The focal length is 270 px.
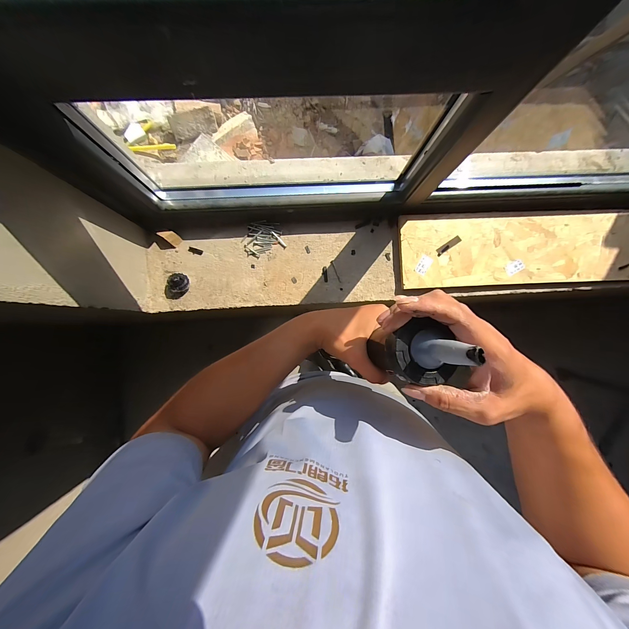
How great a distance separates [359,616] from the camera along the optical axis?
0.132 m

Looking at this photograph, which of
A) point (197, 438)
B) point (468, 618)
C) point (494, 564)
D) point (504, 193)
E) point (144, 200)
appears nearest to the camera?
point (468, 618)

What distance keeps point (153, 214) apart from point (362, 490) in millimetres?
698

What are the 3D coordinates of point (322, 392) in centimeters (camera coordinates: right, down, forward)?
(1.0, 10.7, 36.4)

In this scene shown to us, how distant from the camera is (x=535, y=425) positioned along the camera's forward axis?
0.248 metres

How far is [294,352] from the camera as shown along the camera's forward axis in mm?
328

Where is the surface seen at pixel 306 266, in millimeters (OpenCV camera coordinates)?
(-21, -123, 685)

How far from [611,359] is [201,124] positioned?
2497 millimetres

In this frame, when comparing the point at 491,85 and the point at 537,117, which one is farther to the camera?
the point at 537,117

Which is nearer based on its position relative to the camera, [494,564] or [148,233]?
[494,564]

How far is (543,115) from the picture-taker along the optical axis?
0.711 m

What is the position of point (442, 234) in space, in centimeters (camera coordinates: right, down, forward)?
(32.5, -20.4, 68.1)

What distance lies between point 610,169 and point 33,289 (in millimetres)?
1286

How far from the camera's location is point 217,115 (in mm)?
1467

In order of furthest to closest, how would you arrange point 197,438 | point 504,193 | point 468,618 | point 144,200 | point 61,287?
point 504,193
point 144,200
point 61,287
point 197,438
point 468,618

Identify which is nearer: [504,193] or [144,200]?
[144,200]

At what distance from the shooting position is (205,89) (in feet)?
0.988

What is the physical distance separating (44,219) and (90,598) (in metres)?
0.506

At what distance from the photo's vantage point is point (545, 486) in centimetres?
27.2

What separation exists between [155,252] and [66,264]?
246mm

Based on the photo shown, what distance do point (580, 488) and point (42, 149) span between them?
2.647 feet

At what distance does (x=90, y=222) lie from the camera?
19.46 inches

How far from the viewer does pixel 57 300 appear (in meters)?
0.416
